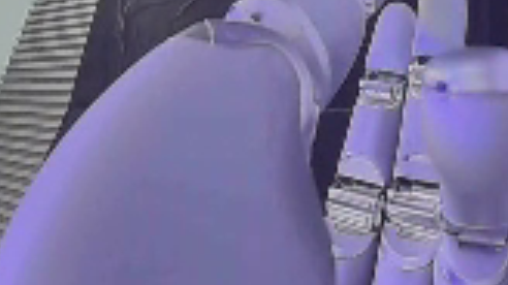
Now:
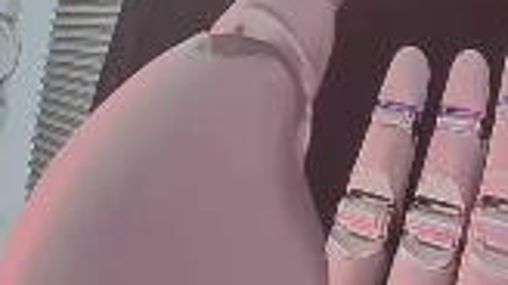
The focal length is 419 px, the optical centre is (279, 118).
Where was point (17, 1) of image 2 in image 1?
out of view
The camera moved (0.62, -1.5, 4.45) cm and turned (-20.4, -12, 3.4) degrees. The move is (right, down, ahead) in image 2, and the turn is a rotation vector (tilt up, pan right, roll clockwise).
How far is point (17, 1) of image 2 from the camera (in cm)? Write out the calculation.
Match in image 1: out of view, so can't triangulate
Depth by eye: about 144.4 cm
